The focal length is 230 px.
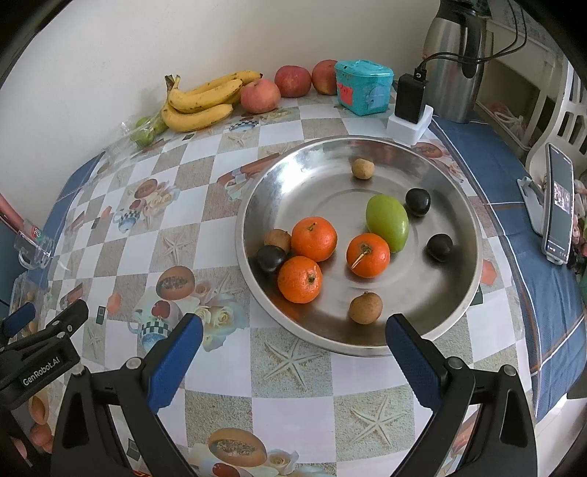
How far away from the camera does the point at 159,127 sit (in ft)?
1.236

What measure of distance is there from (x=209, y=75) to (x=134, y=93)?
21.8cm

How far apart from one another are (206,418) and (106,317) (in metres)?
0.181

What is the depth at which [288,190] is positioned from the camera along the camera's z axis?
0.790 feet

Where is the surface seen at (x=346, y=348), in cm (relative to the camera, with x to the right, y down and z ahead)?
(3.6, 6.3, 13.6)

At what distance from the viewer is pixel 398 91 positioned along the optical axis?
219mm

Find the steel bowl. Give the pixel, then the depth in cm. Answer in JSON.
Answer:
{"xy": [455, 206], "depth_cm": 18.4}

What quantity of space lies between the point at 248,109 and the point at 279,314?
0.357 metres

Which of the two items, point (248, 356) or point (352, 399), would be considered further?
point (248, 356)

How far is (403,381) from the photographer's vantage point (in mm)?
144

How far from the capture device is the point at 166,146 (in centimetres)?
35.2

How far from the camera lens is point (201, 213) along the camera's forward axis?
0.255 metres

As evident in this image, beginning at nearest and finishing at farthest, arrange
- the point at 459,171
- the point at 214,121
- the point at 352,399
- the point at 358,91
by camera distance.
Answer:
the point at 352,399 → the point at 459,171 → the point at 358,91 → the point at 214,121

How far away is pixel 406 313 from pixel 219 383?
0.559 feet

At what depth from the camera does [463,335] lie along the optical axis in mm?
149

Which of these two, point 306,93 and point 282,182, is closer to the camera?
point 282,182

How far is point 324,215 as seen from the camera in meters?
0.227

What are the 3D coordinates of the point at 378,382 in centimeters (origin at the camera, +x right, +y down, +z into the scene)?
(6.8, 10.4, 14.8)
